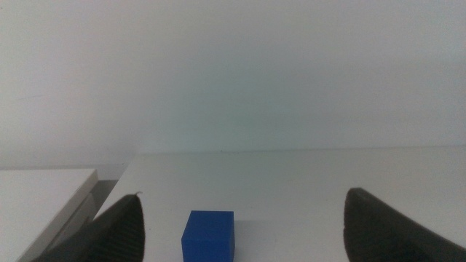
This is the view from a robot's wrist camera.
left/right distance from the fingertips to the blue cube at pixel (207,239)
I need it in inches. 1.1 in to the left
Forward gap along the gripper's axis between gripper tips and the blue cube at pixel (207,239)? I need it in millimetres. 169 mm
